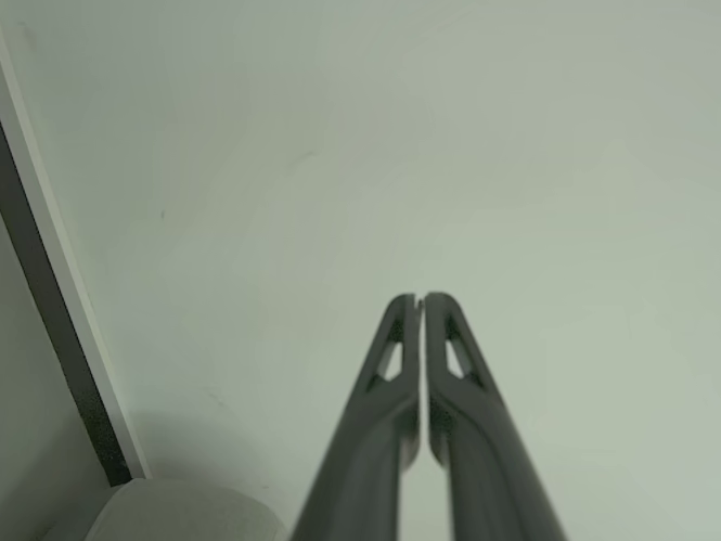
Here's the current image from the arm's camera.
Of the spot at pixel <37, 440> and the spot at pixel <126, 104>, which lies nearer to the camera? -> The spot at pixel <126, 104>.
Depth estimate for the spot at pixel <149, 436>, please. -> 85.2 centimeters.
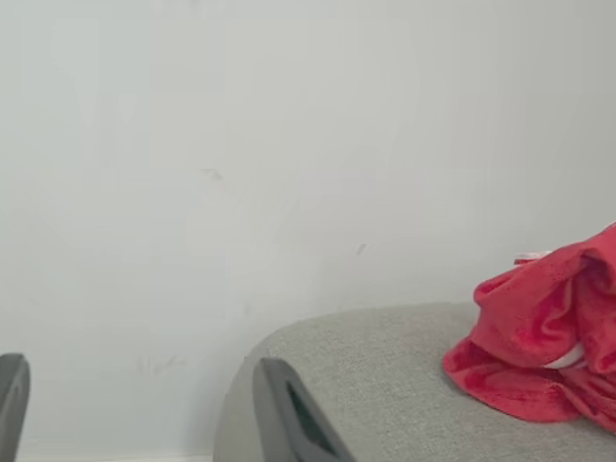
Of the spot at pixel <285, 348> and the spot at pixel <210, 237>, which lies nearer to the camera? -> The spot at pixel <285, 348>.
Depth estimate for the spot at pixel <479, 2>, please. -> 61.5 centimeters.
